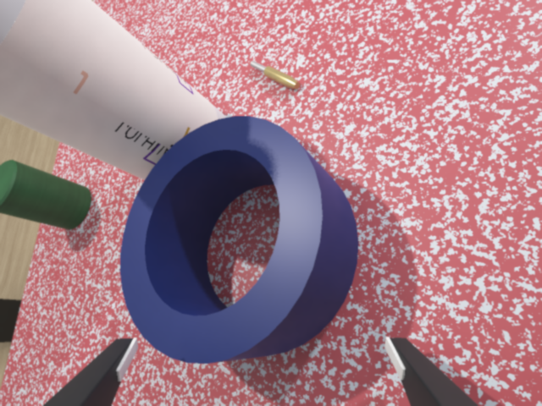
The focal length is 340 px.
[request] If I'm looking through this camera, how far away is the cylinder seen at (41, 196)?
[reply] Roughly 25.5 cm.
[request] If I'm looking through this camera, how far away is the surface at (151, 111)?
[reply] Roughly 17.4 cm.
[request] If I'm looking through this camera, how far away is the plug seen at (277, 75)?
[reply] Roughly 21.7 cm.
